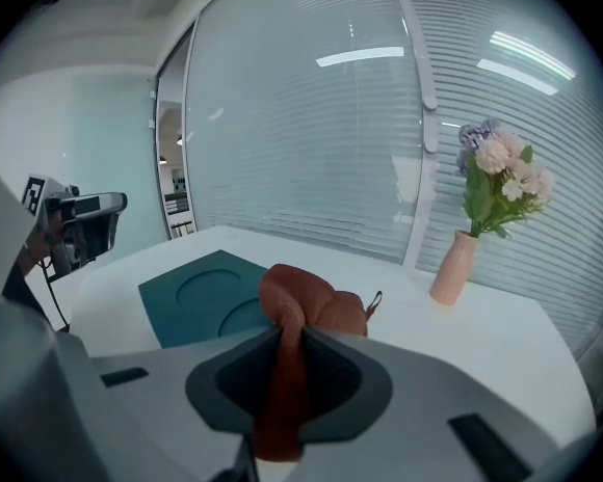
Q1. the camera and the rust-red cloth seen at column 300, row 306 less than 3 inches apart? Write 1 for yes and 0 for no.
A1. 0

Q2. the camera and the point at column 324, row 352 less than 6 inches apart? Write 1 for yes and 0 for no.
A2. 1

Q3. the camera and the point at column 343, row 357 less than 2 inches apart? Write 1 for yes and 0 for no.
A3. 0

